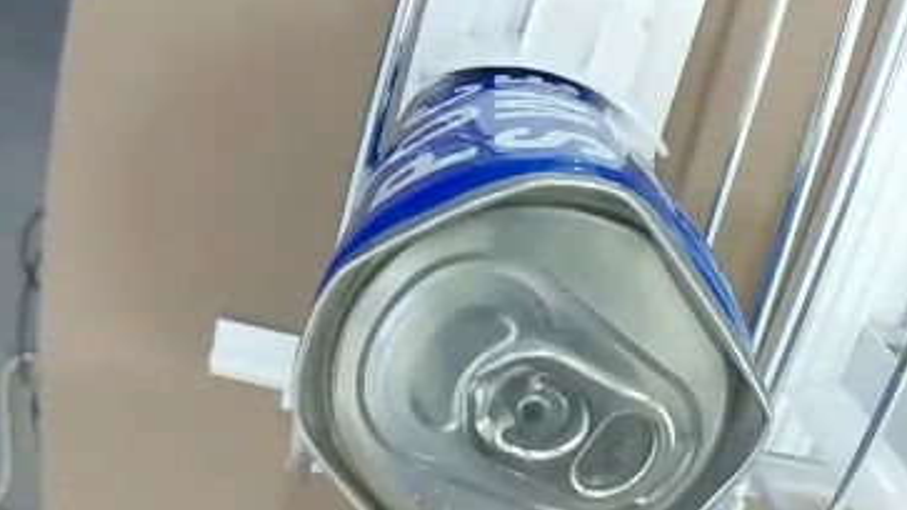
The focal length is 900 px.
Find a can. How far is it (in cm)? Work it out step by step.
Position in the image: (530, 396)
Endpoints: (323, 465), (690, 227)
Apparent size = √((690 − 323)² + (465 − 227)²) = 437 px
True size ≈ 4.8 cm
Distance = focal length × true size / apparent size = 900 × 4.8 / 437 = 9.9 cm
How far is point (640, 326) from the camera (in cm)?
9.6
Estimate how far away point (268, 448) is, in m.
0.256
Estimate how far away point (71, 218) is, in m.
0.222
